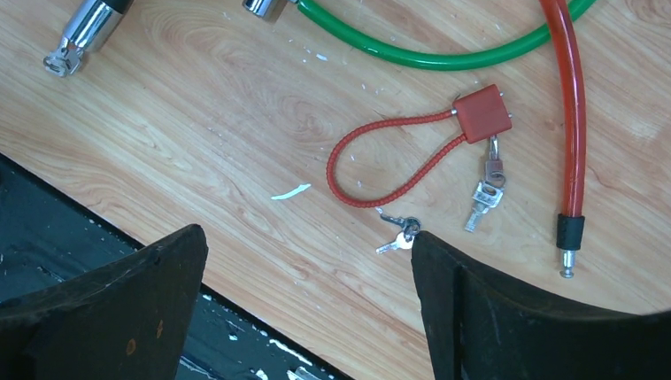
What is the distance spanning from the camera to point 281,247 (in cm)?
31.3

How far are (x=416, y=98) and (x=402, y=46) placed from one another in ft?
0.129

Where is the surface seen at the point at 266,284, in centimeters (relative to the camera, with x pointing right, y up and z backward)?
(-5.8, -8.0, -31.9)

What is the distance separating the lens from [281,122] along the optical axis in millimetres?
294

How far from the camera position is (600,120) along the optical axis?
0.926 ft

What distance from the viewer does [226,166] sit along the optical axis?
0.993ft

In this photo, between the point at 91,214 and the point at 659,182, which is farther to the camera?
the point at 91,214

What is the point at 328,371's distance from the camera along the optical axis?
0.333m

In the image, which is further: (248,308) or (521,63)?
(248,308)

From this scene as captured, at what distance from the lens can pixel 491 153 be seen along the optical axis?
28.8 centimetres

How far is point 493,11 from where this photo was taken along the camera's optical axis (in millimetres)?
273

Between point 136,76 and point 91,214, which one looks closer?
point 136,76

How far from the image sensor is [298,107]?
29.2 centimetres

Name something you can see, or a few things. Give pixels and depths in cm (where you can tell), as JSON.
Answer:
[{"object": "key", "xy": [404, 242]}, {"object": "small red padlock", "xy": [482, 112], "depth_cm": 26.6}]

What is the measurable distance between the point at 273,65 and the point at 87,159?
17.7 centimetres

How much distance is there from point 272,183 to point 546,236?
0.718 feet

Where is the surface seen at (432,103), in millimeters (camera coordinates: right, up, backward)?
(72, 65, -286)

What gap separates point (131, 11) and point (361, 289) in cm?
28.5
